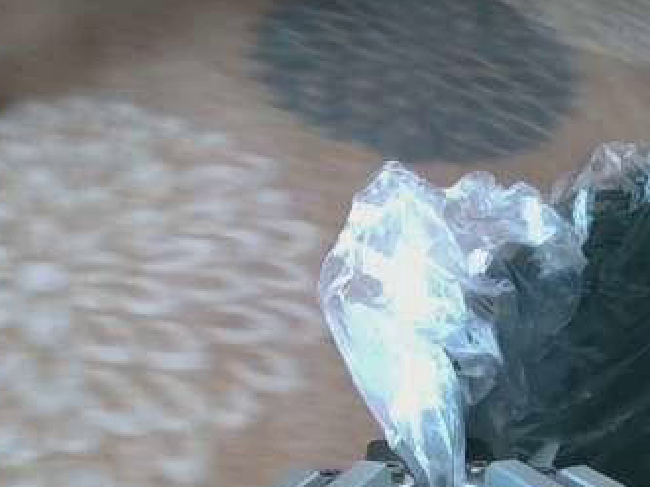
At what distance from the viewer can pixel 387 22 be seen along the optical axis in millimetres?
922

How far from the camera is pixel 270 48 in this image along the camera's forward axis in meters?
0.87

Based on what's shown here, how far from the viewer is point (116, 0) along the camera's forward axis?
2.966ft

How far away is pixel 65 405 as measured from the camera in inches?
21.89

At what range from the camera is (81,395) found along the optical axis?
0.56m

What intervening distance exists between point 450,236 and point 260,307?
0.44m

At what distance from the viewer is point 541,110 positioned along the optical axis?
830mm

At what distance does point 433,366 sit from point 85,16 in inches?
31.55

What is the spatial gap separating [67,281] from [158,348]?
0.10 meters

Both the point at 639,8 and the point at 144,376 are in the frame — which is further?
the point at 639,8

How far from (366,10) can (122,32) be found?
0.921ft

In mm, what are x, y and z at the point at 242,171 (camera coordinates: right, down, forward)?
(-75, -66, 731)

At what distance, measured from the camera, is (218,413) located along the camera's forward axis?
1.836 feet

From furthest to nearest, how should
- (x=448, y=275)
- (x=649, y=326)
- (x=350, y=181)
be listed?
1. (x=350, y=181)
2. (x=649, y=326)
3. (x=448, y=275)

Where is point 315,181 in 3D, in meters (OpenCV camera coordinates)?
(-0.008, -0.057, 0.730)

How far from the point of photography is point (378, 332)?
7.55 inches

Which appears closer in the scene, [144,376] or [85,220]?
[144,376]

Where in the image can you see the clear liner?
(425, 285)
